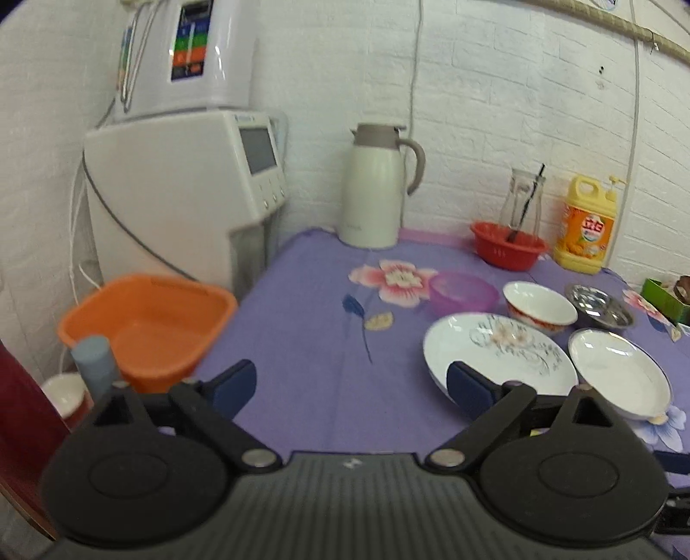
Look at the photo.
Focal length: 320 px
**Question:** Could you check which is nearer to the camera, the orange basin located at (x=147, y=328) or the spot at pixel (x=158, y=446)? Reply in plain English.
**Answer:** The spot at pixel (x=158, y=446) is nearer the lens.

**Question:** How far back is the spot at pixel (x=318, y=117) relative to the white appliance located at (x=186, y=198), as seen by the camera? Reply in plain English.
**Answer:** Just about 5.6 in.

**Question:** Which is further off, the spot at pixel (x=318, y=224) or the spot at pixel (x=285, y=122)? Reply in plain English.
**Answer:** I think the spot at pixel (x=318, y=224).

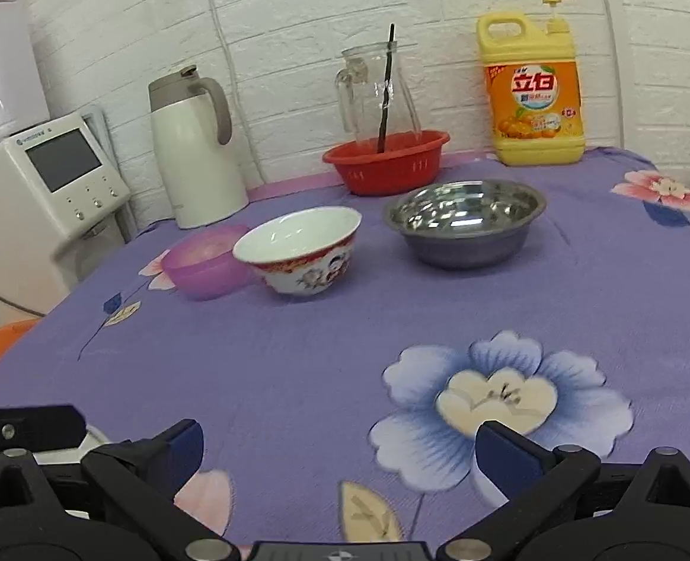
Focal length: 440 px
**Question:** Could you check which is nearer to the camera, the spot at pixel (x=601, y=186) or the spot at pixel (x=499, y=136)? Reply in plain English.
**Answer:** The spot at pixel (x=601, y=186) is nearer the lens.

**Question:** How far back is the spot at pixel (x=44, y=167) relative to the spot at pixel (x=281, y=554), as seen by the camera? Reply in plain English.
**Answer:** Just about 22.1 in.

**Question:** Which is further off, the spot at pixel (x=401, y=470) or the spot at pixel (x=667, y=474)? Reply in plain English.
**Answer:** I think the spot at pixel (x=401, y=470).

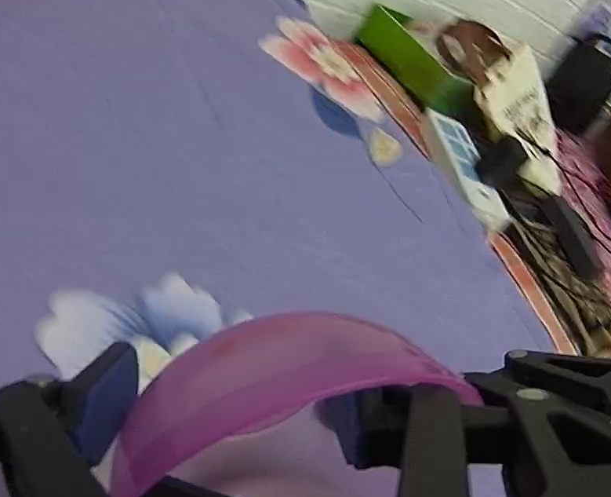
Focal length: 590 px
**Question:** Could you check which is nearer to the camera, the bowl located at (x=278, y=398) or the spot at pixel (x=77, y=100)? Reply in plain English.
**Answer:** The bowl located at (x=278, y=398) is nearer the lens.

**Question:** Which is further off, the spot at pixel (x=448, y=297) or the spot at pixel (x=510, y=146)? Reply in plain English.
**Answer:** I think the spot at pixel (x=510, y=146).

